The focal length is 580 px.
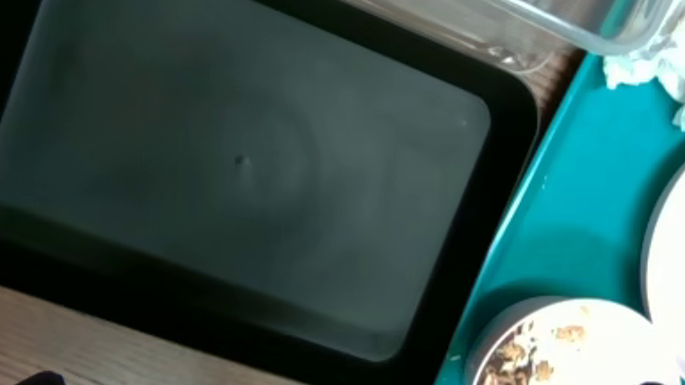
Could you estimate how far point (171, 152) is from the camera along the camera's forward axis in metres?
0.314

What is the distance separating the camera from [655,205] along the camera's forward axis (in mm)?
341

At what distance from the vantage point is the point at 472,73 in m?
0.309

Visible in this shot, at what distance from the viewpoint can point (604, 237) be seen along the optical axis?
0.344 m

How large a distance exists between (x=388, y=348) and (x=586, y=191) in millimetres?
149

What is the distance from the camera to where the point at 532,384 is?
0.329 metres

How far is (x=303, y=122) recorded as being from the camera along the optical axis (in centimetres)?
31.9

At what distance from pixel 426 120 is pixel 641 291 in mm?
172

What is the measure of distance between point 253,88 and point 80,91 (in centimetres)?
9.0

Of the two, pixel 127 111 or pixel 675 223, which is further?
pixel 675 223

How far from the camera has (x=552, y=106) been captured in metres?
0.332

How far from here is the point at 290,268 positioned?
32.7 centimetres

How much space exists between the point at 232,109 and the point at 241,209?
0.179 feet

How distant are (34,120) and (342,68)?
0.541ft

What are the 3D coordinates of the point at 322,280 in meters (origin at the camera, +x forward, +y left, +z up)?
(0.330, 0.011, -0.050)

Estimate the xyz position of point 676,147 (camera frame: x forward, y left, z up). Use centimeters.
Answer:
(34.3, -20.1, 2.7)

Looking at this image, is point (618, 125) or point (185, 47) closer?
point (185, 47)

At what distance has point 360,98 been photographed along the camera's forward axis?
321 mm

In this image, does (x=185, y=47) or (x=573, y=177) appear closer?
(x=185, y=47)

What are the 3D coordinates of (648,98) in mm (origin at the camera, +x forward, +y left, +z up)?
(338, -181, 55)

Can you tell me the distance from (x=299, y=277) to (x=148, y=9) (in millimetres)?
165
